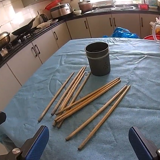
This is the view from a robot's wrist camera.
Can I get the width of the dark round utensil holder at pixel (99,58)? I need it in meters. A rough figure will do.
0.07 meters
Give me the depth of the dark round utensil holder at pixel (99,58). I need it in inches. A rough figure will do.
14 inches
